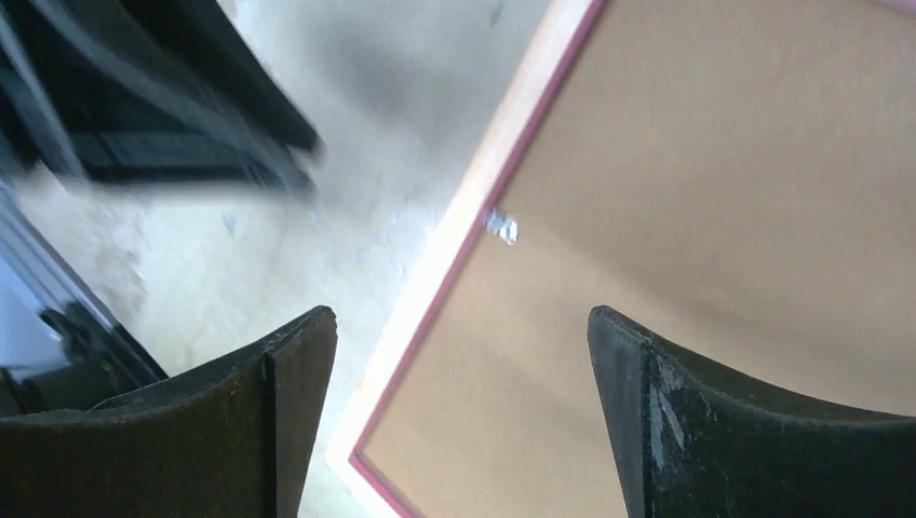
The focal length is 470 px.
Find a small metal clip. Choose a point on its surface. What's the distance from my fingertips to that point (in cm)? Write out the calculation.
Where the fingertips would meet: at (461, 315), depth ≈ 15.0 cm
Small metal clip: at (500, 223), depth ≈ 22.5 cm
Forward = object depth - fingertip depth = 22.5 - 15.0 = 7.5 cm
Right of the fingertips ≈ 1.8 cm
Down from the fingertips ≈ -3.6 cm
Total distance = sqrt(forward^2 + right^2 + down^2) = sqrt(7.5^2 + 1.8^2 + (-3.6)^2) = 8.5 cm
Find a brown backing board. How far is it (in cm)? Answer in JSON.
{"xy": [711, 191], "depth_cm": 17.8}
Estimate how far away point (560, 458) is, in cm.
23.1
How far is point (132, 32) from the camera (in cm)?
13.7
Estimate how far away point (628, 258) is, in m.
0.198
